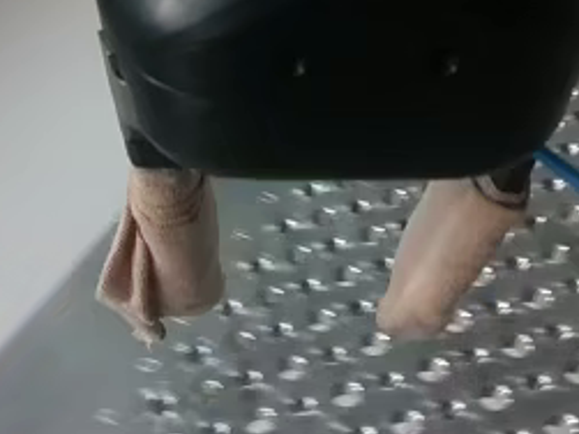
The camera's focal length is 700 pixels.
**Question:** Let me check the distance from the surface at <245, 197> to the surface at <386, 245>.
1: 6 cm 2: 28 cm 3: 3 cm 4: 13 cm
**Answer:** 1

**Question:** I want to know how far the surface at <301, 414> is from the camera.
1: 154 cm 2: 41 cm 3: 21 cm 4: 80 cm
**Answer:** 3

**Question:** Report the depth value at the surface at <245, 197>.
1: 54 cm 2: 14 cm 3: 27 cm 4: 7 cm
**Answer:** 3

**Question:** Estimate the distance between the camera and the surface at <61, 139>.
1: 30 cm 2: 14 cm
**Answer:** 1

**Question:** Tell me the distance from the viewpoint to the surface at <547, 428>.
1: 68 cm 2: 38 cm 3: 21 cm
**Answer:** 3

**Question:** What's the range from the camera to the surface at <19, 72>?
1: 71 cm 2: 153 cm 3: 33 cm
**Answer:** 3

